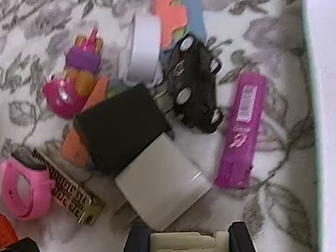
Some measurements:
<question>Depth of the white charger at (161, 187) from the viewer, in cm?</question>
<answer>17.4</answer>
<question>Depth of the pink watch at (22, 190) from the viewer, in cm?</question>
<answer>23.8</answer>
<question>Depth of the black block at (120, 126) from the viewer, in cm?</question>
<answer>18.7</answer>
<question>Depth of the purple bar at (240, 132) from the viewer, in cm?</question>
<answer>19.0</answer>
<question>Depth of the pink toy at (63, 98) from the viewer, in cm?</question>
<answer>22.2</answer>
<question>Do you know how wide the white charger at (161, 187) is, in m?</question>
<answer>0.041</answer>
